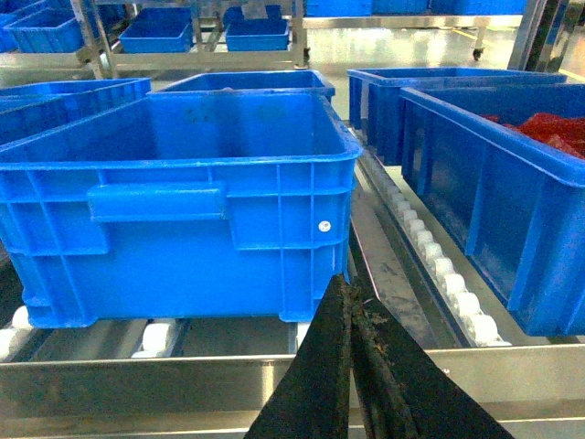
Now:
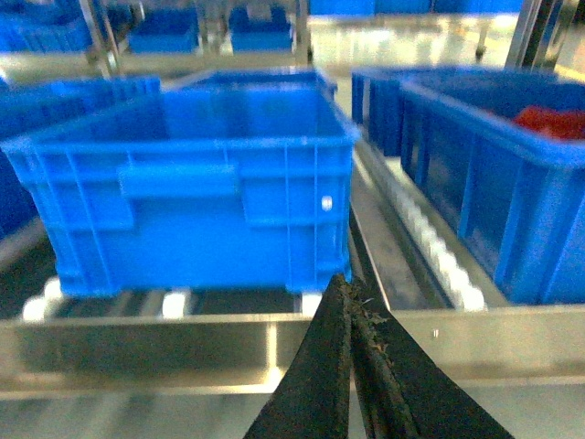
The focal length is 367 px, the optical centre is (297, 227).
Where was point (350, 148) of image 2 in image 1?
[351, 164]
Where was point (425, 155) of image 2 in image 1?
[428, 163]
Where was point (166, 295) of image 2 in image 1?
[148, 325]
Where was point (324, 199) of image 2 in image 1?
[322, 222]
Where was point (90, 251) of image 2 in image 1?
[60, 278]
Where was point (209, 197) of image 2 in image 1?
[192, 219]
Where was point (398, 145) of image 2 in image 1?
[398, 151]
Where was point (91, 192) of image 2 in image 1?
[59, 213]
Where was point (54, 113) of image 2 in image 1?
[31, 118]
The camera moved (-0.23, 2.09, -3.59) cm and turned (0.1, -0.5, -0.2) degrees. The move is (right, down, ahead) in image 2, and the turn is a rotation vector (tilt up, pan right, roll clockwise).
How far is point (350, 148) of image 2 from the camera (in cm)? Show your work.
Match in image 1: (351, 164)
Lens distortion: small
Corrected for the turn = (351, 164) rotated by (-0.1, 0.5, 0.2) degrees = (354, 165)
Shift in y = 165 - 148 = 17 px
Pixels from centre = 165 - 227 = -62 px
Depth = (focal length · move down - pixels from centre · move ahead) / shift = (367 · 2.09 - (-62) · (-3.59)) / 17 = (767.03 - 222.58) / 17 = 544.45 / 17 = 32.0 cm
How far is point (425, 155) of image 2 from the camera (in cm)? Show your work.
Match in image 1: (428, 163)
Lens distortion: small
Corrected for the turn = (428, 163) rotated by (-0.1, 0.5, 0.2) degrees = (432, 164)
Shift in y = 164 - 155 = 9 px, too small to triangulate
Depth by eye ≈ 61.5 cm
